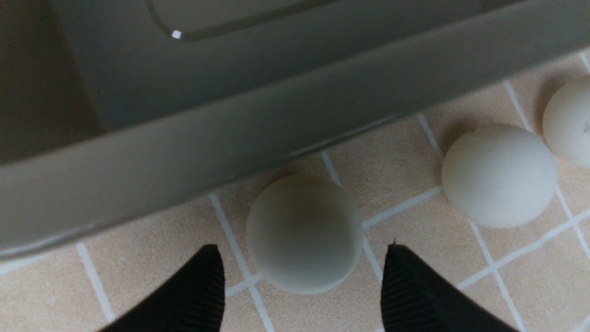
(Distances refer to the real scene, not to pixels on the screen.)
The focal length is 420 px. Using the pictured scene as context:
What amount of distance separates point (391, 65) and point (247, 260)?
3.97 inches

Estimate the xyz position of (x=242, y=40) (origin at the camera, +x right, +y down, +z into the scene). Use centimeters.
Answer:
(-2.2, -5.4, 17.1)

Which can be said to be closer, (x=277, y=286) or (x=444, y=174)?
(x=277, y=286)

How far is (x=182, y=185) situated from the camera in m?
0.07

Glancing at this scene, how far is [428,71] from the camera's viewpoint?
86 millimetres

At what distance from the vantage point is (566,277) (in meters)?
0.19

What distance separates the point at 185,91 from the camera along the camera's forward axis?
16.3 cm

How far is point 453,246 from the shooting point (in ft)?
0.59

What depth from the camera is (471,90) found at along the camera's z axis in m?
0.09

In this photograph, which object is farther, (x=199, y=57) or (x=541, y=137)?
(x=541, y=137)

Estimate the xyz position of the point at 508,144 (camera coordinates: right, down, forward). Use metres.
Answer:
(0.078, -0.010, 0.155)

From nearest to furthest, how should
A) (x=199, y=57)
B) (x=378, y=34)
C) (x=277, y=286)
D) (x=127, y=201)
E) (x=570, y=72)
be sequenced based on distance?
(x=127, y=201), (x=277, y=286), (x=199, y=57), (x=378, y=34), (x=570, y=72)

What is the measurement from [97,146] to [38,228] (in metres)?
0.02

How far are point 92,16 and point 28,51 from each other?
0.166 feet

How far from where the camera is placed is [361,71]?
8.3cm

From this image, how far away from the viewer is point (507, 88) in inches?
7.85

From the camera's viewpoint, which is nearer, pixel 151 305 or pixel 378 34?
pixel 151 305

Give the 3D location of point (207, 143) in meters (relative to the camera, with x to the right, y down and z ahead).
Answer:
(-0.016, -0.005, 0.073)

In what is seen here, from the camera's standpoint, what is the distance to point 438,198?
0.18 m

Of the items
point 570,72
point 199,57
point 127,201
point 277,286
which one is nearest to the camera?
point 127,201

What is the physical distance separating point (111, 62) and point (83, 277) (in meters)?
0.08

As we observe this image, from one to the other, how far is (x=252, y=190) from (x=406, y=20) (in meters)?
0.11
